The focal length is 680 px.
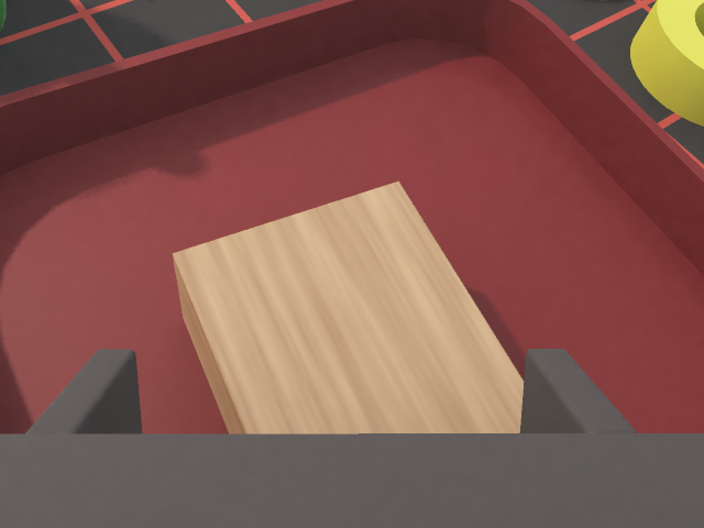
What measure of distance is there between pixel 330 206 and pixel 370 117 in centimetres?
6.8

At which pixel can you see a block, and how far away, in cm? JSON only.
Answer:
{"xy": [344, 327], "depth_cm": 14.0}

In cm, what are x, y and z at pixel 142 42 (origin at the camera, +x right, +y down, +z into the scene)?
(-6.9, -7.3, 22.2)

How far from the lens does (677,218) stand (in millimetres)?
200

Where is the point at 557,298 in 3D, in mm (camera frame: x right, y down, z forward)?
(56, 9, 189)

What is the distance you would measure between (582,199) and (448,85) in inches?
2.26

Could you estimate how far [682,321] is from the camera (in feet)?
0.625

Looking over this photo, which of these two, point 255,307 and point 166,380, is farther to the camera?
point 166,380

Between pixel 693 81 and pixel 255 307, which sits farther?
pixel 693 81

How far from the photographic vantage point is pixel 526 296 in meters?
0.188

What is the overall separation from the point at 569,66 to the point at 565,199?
0.136 ft

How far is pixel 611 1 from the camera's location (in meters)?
0.266

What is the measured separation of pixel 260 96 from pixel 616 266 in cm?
11.8

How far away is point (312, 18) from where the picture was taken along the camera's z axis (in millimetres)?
204

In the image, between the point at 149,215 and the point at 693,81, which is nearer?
the point at 149,215

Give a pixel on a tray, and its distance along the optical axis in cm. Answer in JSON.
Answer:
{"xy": [299, 124], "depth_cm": 20.9}

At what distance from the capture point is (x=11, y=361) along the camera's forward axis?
15.9 centimetres

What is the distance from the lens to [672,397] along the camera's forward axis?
17.8 centimetres

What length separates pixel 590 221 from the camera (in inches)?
8.05
